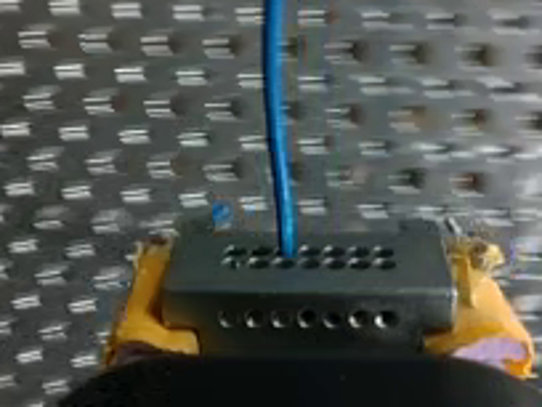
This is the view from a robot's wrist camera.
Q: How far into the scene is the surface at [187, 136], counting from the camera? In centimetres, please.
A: 26.6 centimetres from the camera.
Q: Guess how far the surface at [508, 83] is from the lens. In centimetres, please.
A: About 24.9 centimetres.
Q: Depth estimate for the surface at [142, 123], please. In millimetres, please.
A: 267 millimetres.
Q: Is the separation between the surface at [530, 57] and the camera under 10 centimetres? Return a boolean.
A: false
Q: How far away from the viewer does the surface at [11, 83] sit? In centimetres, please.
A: Approximately 27.0 centimetres.
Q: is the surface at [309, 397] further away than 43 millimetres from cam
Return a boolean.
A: true
